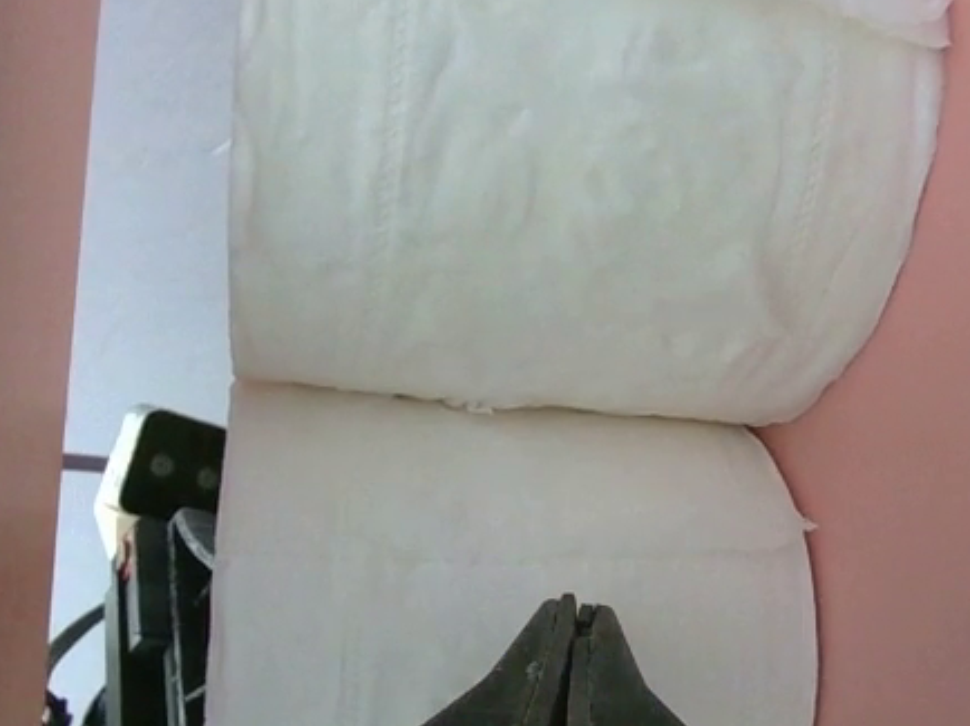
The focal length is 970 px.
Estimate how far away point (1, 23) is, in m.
0.180
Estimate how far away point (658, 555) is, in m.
0.165
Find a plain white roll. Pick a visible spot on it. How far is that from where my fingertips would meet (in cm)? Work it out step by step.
Where the fingertips would meet: at (576, 617), depth ≈ 14.9 cm
Plain white roll: at (421, 517), depth ≈ 15.2 cm
Forward = object depth - fingertip depth = 15.2 - 14.9 = 0.3 cm
Right of the fingertips ≈ -2.5 cm
Down from the fingertips ≈ -1.5 cm
Straight-line distance = √(forward² + right² + down²) = √(0.3² + (-2.5)² + (-1.5)²) = 2.9 cm
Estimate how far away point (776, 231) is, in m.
0.148
